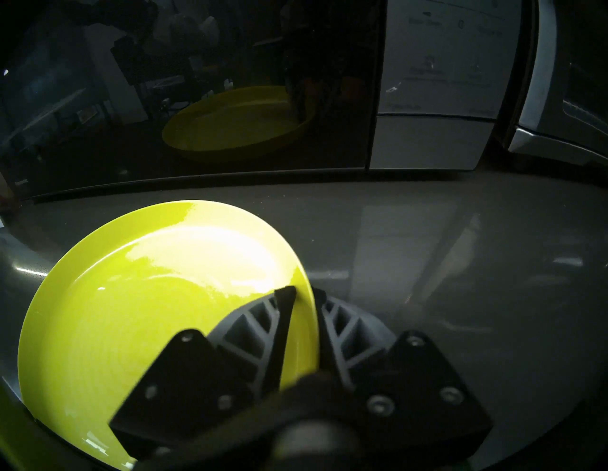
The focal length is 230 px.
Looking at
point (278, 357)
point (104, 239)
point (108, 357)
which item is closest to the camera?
point (278, 357)

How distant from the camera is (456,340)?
10.2 cm

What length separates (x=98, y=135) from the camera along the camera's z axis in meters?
0.153

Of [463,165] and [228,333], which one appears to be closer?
[228,333]

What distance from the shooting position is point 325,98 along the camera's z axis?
0.134 metres

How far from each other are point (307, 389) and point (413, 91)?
0.511 feet

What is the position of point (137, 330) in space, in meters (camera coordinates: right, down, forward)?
(-0.095, 0.059, 0.120)

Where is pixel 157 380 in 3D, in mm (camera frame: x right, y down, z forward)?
(-40, 42, 56)

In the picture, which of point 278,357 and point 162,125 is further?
point 162,125

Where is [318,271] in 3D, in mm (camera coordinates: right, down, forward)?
(10, 24, 135)

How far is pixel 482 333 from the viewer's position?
10.2cm

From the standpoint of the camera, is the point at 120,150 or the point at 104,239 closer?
the point at 104,239

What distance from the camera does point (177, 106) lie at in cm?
13.9

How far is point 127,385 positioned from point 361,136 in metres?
0.201

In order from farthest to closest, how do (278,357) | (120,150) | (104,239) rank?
(120,150) > (104,239) > (278,357)

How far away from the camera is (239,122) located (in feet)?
0.484

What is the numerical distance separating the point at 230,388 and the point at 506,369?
4.90 inches

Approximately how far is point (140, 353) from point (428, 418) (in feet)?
0.454

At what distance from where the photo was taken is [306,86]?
0.129 meters

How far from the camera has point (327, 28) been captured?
10.5 cm

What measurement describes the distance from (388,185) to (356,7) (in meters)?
0.121

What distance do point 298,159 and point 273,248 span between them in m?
0.072

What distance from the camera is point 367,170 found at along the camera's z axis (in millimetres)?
170
